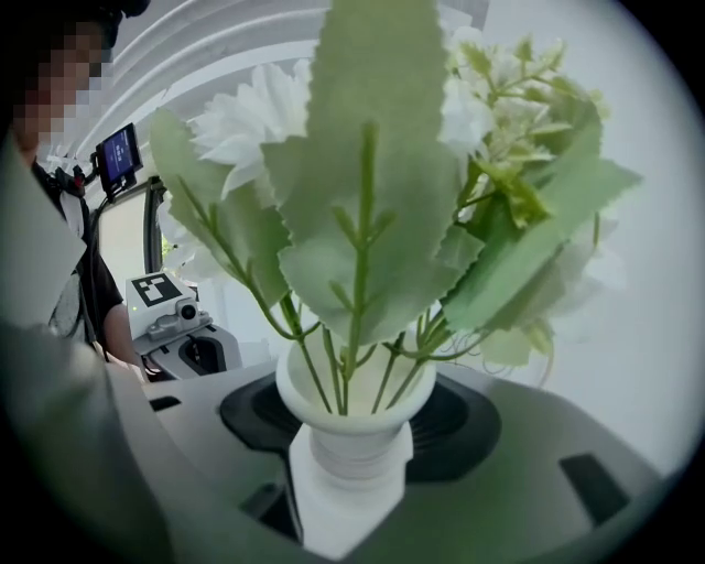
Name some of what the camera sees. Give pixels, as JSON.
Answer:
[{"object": "white vase", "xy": [349, 440]}]

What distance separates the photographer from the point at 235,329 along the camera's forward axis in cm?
65.7
